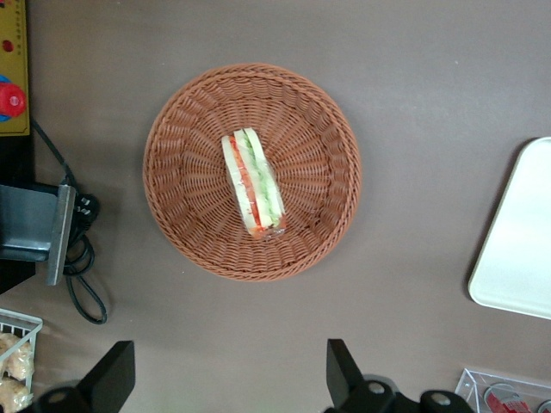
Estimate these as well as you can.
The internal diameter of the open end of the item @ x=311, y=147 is 10.7 inches.
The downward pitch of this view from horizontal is 76°.
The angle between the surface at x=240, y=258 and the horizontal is 57°.
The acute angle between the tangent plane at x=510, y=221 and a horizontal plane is 1°.
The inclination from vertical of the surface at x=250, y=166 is 45°.
